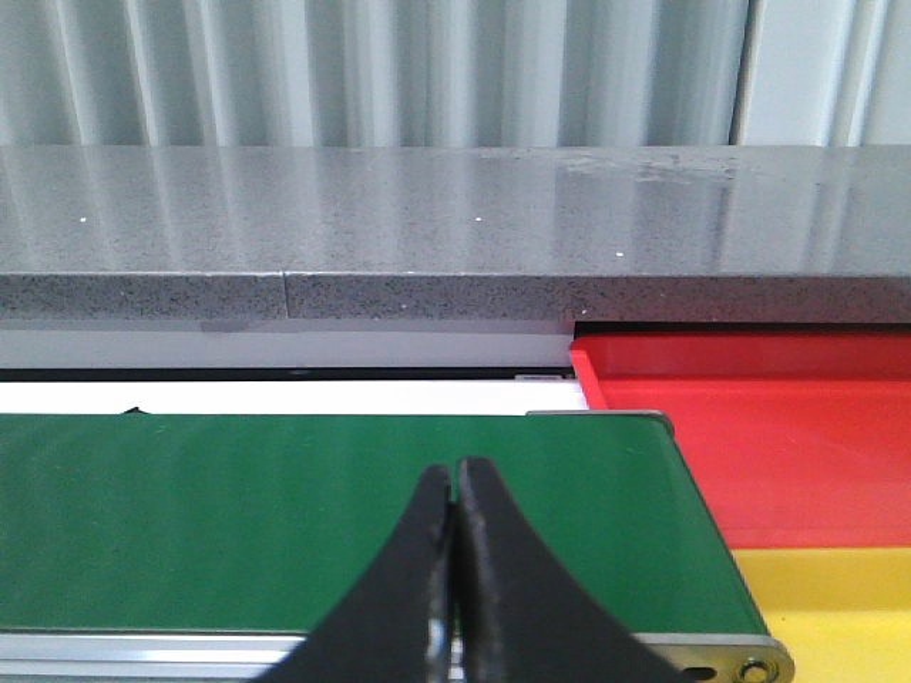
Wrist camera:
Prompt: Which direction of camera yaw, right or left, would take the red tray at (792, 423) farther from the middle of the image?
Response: Left

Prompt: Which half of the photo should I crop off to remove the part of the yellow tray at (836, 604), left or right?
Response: Right

